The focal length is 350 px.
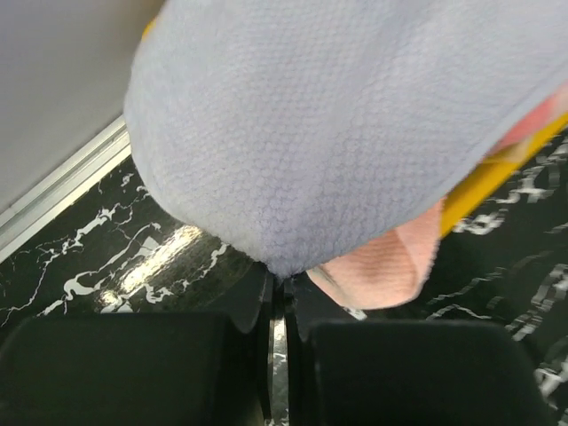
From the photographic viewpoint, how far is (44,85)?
0.785 ft

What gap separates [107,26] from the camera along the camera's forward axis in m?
0.235

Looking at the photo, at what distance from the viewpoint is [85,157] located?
302mm

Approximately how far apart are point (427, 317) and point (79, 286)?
1.022ft

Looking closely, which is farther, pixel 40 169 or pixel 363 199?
pixel 40 169

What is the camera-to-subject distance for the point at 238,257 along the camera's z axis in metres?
0.306

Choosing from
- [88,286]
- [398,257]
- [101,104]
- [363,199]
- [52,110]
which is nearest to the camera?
[363,199]

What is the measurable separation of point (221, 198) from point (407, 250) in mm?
143

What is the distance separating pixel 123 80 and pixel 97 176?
0.086 metres

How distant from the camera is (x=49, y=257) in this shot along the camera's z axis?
0.997ft

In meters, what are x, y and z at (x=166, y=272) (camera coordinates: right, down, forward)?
(-0.105, 0.050, 0.305)

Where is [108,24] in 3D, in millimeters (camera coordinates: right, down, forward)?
(-121, -132, 235)

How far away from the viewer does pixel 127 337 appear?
3.2 centimetres

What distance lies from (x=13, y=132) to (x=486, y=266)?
399 millimetres

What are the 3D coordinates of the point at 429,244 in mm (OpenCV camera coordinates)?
(95, 19, 229)

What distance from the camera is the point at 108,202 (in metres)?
0.303

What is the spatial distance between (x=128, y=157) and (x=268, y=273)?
0.784 feet

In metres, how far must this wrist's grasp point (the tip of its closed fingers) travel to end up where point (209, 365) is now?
0.104

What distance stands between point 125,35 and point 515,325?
1.316 ft

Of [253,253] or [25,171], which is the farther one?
[25,171]

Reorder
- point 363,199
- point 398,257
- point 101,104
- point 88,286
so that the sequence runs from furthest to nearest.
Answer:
point 88,286
point 101,104
point 398,257
point 363,199

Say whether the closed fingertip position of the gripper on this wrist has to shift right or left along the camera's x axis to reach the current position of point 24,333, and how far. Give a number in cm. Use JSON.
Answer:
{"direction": "left", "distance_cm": 2.3}

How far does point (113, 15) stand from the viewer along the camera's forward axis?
0.759 ft

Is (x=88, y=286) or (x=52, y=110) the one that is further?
(x=88, y=286)

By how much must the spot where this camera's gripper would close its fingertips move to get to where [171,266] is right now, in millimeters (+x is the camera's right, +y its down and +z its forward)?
(-98, 25, 156)

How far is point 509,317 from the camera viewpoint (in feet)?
1.012

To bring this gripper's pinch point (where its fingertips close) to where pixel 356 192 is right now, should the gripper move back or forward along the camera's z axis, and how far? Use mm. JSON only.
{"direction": "back", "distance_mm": 25}
